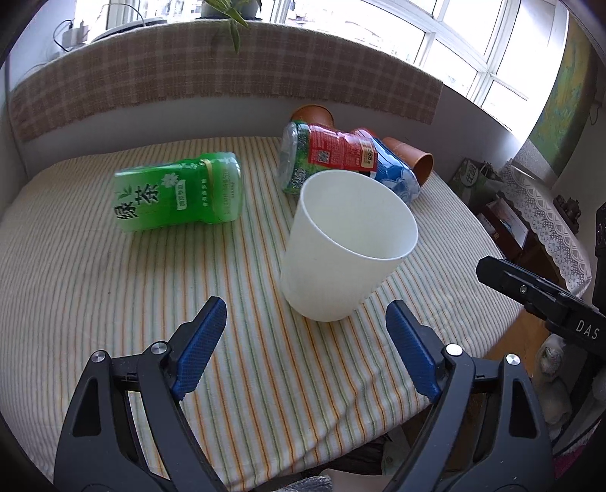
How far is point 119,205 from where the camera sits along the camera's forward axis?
5.76 inches

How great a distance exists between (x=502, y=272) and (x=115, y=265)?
0.299 m

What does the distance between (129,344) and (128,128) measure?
346 millimetres

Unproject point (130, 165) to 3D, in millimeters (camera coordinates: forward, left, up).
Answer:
(246, 242, 104)

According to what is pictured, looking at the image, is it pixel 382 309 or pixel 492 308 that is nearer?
pixel 382 309

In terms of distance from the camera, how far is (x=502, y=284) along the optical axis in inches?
4.10

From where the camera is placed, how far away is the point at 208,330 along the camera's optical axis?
87mm

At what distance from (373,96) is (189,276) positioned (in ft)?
1.467

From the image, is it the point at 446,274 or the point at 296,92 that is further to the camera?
the point at 296,92

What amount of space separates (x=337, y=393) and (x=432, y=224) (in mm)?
266

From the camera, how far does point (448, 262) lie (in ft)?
0.853

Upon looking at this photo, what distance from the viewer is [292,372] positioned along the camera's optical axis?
0.483 feet

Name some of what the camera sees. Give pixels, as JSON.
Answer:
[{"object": "plain white plastic cup", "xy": [350, 246]}]

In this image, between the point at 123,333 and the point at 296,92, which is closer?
the point at 123,333

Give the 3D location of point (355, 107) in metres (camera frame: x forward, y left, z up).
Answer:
(0.404, -0.102, 0.263)

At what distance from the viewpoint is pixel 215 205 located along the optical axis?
0.180 m

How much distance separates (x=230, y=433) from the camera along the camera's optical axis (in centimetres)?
10.8

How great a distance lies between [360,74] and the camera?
0.344 metres
